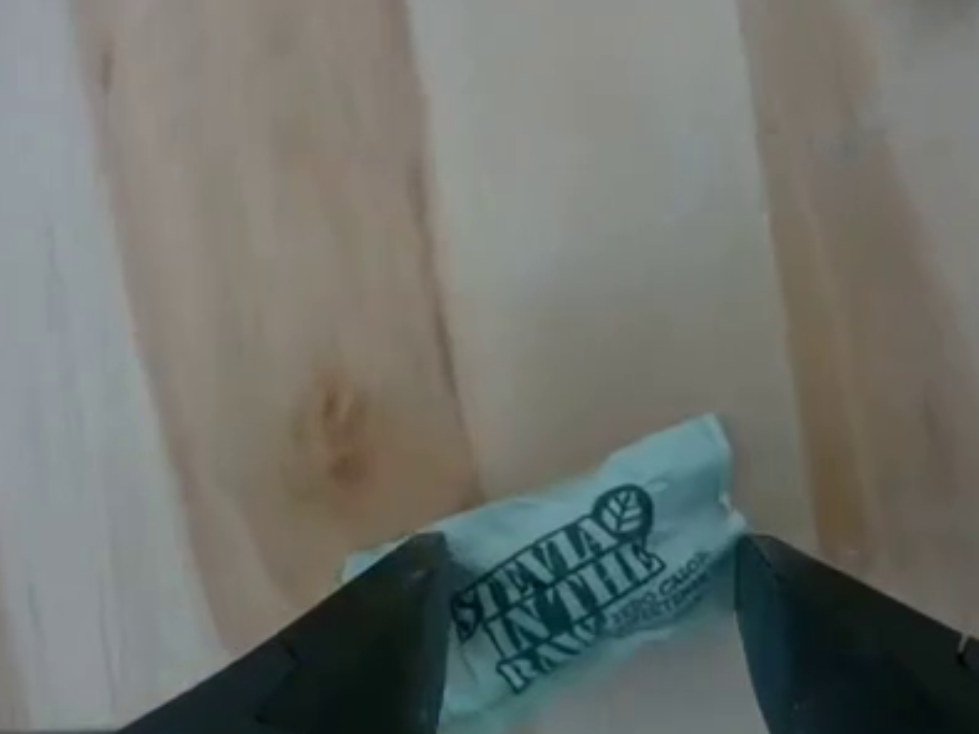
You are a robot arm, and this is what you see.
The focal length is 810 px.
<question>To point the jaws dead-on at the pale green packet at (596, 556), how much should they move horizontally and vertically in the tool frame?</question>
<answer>0.0cm to the left and 0.3cm up should do it.</answer>
